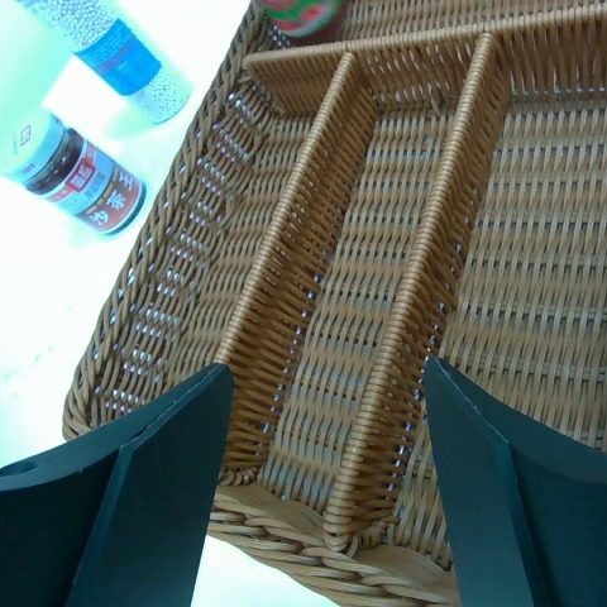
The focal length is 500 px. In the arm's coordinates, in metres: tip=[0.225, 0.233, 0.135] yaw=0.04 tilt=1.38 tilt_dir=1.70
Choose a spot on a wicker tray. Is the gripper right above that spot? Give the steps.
Wicker tray: pixel (481, 186)
Spot straight below the gripper: (436, 443)
Gap right in the picture: about 0.043 m
Gap up in the picture: about 0.127 m
Picture right, in the arm's axes = (cos(yaw), sin(yaw)) = (cos(0.04), sin(0.04)) = (0.999, 0.040)
Picture up, in the arm's axes = (-sin(yaw), cos(yaw)) = (-0.040, 0.999)
Move = gap right * picture right + gap up * picture up = 0.043 * (0.999, 0.040) + 0.127 * (-0.040, 0.999) = (0.038, 0.129) m
Goal = tip + move = (0.225, 0.233) + (0.038, 0.129) = (0.263, 0.362) m
Length of the move = sqrt(0.038^2 + 0.129^2) = 0.134 m
Lined up (within 0.02 m)? 0.134 >= 0.02, so no
